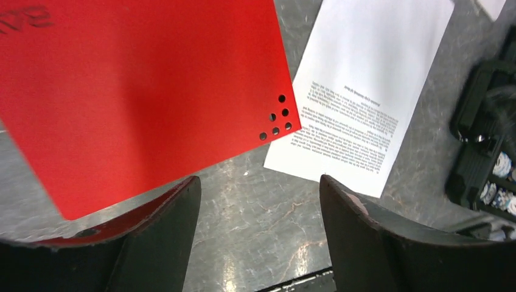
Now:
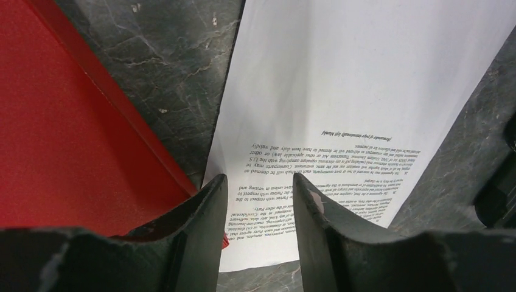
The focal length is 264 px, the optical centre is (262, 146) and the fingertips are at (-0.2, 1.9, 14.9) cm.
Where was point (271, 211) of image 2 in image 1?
[317, 131]
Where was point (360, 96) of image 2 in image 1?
[362, 71]
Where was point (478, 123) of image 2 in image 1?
[430, 114]
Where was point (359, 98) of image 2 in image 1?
[362, 72]
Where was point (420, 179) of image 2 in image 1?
[401, 146]
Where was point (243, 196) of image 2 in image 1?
[304, 113]
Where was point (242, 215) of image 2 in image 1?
[302, 127]
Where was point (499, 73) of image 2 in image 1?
[435, 82]
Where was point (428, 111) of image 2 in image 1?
[397, 91]
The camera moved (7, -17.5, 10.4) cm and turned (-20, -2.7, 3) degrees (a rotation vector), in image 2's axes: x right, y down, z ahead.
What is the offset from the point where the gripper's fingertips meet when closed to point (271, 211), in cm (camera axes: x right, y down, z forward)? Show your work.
Same point in image 1: (317, 131)
Lens distortion: small
Corrected for the turn = (317, 131) rotated by (20, 2.7, -3) degrees = (332, 28)
Parallax in y = 28 - 211 = -183 px
Pixels from centre = 28 - 146 = -118 px
Depth = (focal length * move down - pixels from centre * move ahead) / parallax = (264 * (-17.5) - (-118) * 10.4) / (-183) = (-4620 - (-1227.2)) / (-183) = -3392.8 / (-183) = 18.5 cm
Right of the camera = (x - centre x) * depth / focal length = (271 - 262) * 18.5 / 264 = 0.6 cm
Down from the camera = (y - centre y) * depth / focal length = (211 - 146) * 18.5 / 264 = 4.6 cm
Offset = (right, down, depth) - fingertips = (0.6, 4.6, 18.5) - (-0.2, 1.9, 14.9) = (0.8, 2.7, 3.6) cm
Is that point where the fingertips would close? no
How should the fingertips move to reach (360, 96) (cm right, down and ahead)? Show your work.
Same point in image 1: (362, 71)
Lens distortion: small
Corrected for the turn = (362, 71) rotated by (20, 2.7, -3) degrees = (390, -55)
Parallax in y = -55 - 96 = -151 px
Pixels from centre = -55 - 146 = -201 px
Depth = (focal length * move down - pixels from centre * move ahead) / parallax = (264 * (-17.5) - (-201) * 10.4) / (-151) = (-4620 - (-2090.4)) / (-151) = -2529.6 / (-151) = 16.8 cm
Right of the camera = (x - centre x) * depth / focal length = (360 - 262) * 16.8 / 264 = 6.2 cm
Down from the camera = (y - centre y) * depth / focal length = (96 - 146) * 16.8 / 264 = -3.2 cm
Offset = (right, down, depth) - fingertips = (6.2, -3.2, 16.8) - (-0.2, 1.9, 14.9) = (6.4, -5.1, 1.9) cm
Is that point where the fingertips would close? no
